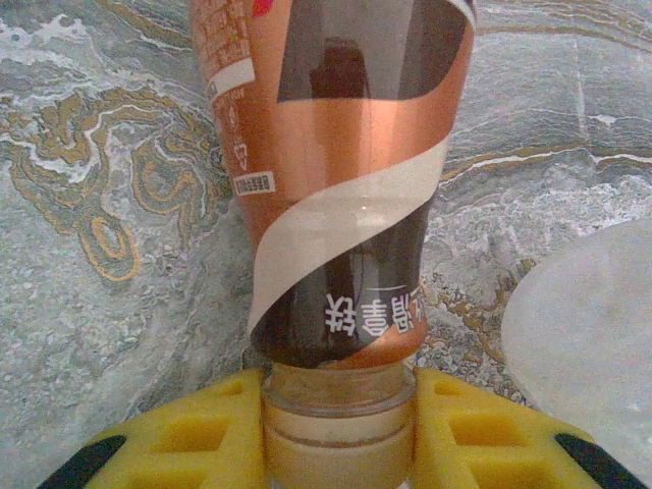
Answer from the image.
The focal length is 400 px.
Q: distance camera the point at (183, 273)
[millimeters]
A: 98
Q: Find the distance between the point at (141, 93) and the camera. [millimeters]
A: 100
Q: In this picture, how far from the camera is the point at (636, 151)? [millimeters]
A: 147
Q: What depth would a depth sensor at the camera report for the point at (37, 116)? [millimeters]
A: 93
Q: I'm trying to tell which is farther from the camera, the point at (136, 455) or the point at (181, 46).
A: point at (181, 46)
Q: what is distance of the point at (418, 459) to the camera
[millimeters]
A: 80
